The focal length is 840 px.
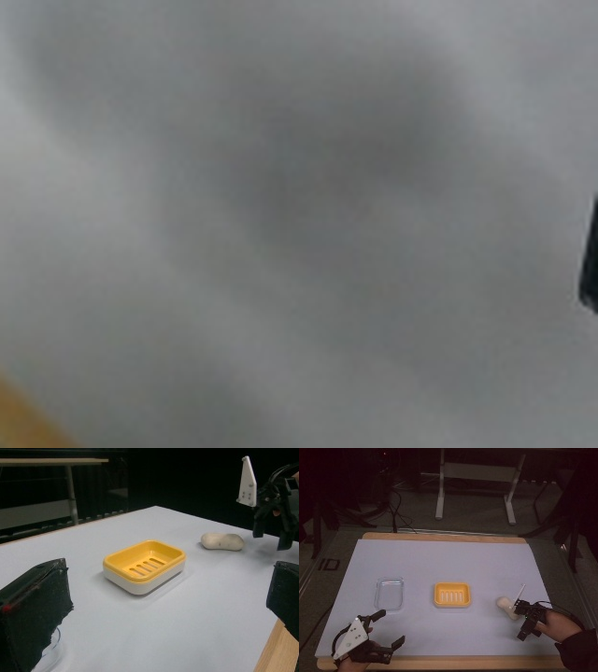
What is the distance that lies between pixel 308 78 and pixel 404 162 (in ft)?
0.07

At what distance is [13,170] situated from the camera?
0.442 ft

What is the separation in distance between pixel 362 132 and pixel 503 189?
2.6 centimetres

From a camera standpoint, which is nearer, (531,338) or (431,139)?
(431,139)

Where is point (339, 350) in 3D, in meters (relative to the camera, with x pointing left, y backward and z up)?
(-0.007, -0.157, -0.022)

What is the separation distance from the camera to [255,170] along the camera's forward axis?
5.39 inches

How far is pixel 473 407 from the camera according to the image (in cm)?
16.5

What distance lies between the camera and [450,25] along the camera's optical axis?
126mm

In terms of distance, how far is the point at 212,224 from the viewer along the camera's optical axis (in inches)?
5.58

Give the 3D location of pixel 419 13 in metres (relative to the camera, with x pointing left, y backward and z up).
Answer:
(-0.018, -0.125, 0.031)

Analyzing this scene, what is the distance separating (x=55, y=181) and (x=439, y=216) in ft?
0.21

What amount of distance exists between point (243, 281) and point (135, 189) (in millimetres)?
26

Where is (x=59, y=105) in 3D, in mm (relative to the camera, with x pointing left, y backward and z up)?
(38, -129, 19)

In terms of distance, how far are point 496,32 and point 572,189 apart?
0.03m

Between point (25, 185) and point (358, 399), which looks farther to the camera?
point (358, 399)

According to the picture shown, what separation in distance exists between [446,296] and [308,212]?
0.097 ft

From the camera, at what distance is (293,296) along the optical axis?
15.0 cm

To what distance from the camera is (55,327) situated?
0.498 feet

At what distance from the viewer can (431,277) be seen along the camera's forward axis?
5.88 inches

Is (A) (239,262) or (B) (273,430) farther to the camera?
(B) (273,430)

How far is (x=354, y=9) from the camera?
0.12 metres
